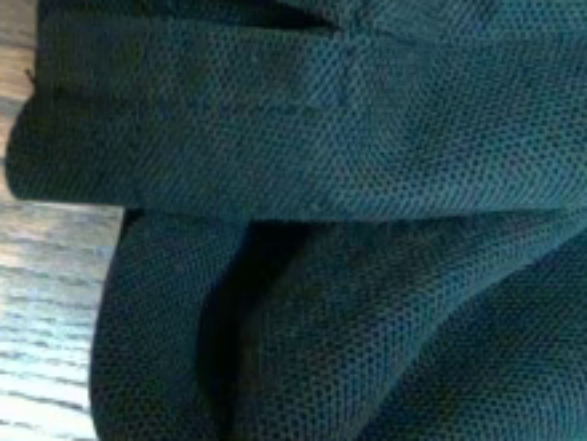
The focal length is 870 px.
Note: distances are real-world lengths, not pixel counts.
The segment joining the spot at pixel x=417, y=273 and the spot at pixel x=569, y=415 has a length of 3 centimeters.
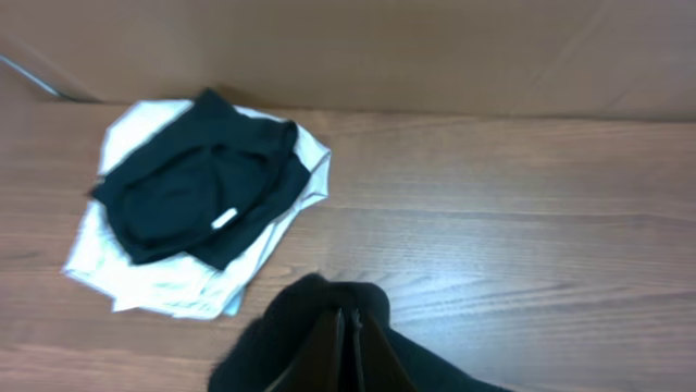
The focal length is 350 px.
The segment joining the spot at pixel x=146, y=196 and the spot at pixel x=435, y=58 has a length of 38 centimeters.
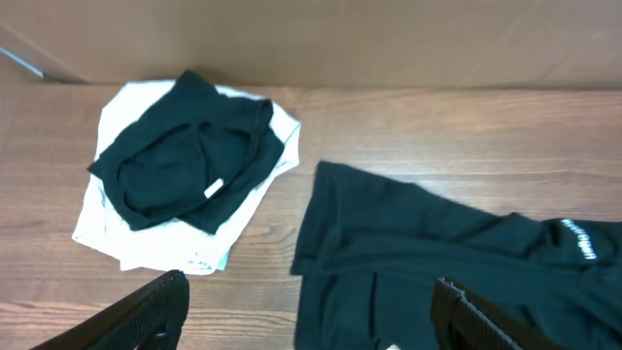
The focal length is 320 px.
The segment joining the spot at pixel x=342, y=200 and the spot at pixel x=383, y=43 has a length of 24 centimeters.
